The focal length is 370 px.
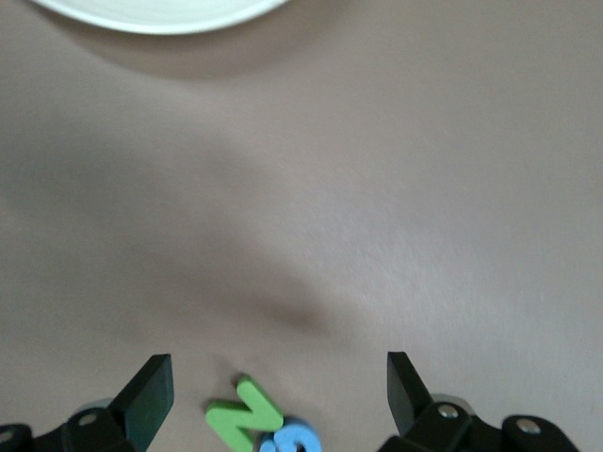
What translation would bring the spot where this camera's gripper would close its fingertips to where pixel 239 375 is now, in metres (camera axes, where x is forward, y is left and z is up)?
(0.027, 0.023, -0.018)

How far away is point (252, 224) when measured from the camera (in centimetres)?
18.9

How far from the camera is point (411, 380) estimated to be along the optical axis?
0.401 feet

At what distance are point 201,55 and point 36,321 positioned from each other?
6.18 inches

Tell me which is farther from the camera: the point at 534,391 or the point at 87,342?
the point at 534,391

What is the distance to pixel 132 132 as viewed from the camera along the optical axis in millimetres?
181

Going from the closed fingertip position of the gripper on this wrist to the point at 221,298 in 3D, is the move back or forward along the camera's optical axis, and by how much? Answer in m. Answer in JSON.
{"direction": "forward", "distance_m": 0.025}

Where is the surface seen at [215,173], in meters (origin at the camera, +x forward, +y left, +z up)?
(0.186, 0.045, 0.028)

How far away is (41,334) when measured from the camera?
7.07 inches

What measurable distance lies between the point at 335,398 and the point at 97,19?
220 mm

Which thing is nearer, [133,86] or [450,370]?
[133,86]

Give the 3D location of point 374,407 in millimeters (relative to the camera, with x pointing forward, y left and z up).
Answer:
(199, -39, -99)

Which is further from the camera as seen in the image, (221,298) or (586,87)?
(586,87)

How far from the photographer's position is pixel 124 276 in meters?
0.183

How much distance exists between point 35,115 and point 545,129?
0.890 feet

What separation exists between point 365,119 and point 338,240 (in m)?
0.066

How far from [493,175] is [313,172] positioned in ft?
0.334

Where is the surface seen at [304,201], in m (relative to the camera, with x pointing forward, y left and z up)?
(0.192, -0.001, 0.014)

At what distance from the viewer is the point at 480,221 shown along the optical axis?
203mm

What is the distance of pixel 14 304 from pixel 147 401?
0.348 feet

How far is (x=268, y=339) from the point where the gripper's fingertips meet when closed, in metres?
0.029

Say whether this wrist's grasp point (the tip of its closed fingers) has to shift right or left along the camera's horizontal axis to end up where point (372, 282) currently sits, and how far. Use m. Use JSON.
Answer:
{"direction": "right", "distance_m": 0.048}

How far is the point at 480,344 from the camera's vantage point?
205 mm

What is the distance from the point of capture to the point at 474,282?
0.668 ft

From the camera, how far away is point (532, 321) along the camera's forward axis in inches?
8.21
